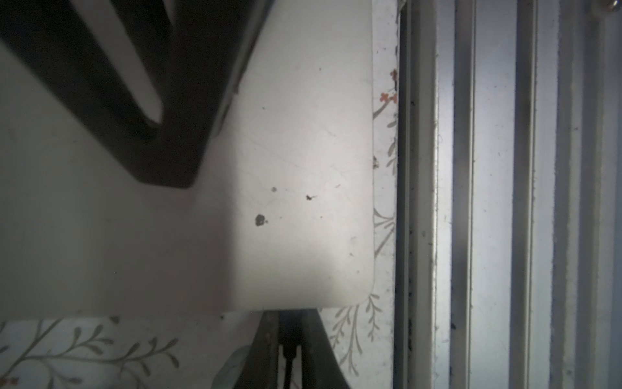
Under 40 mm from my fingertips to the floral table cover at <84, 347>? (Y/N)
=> N
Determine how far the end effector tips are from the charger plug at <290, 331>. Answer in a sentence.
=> From the fingertips, the distance to the charger plug at <290, 331> comes to 2.2 cm.
